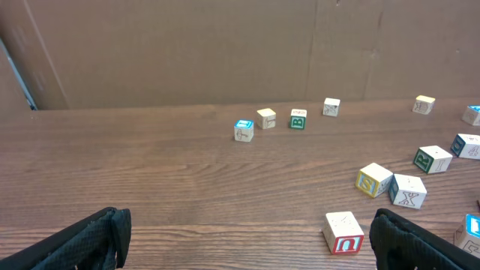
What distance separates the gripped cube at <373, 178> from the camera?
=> 0.315 m.
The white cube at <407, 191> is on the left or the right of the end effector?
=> Right.
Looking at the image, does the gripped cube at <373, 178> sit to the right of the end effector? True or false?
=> True.
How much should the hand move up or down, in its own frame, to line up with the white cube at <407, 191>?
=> Down: 0.120 m.
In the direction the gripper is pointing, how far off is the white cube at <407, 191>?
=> 0.165 m.
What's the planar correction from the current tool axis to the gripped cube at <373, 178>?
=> Right: 0.174 m; down: 0.117 m.
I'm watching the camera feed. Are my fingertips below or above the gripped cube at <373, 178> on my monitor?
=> Below.
